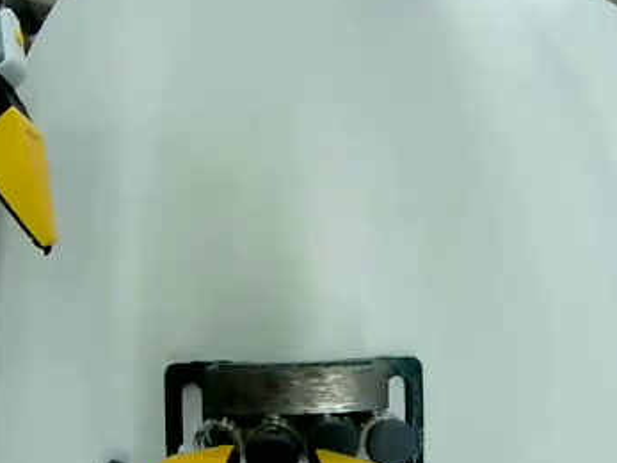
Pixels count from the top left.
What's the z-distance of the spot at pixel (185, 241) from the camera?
I'd estimate 211 mm.
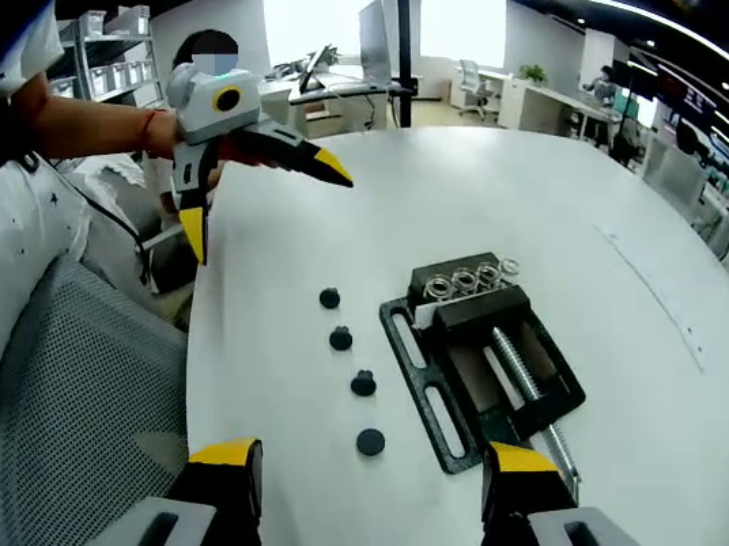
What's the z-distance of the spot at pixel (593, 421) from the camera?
I'd estimate 161 mm.
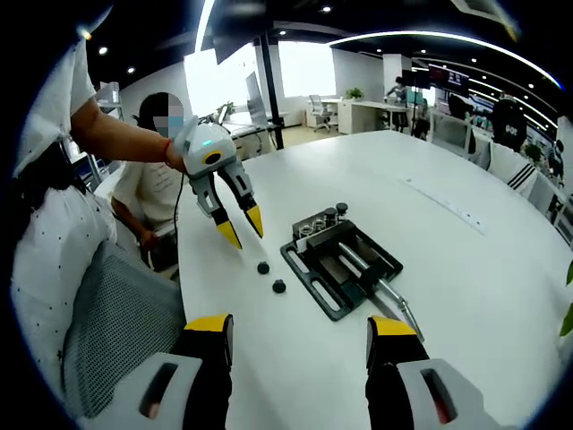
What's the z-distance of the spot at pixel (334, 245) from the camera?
I'd estimate 270 mm.
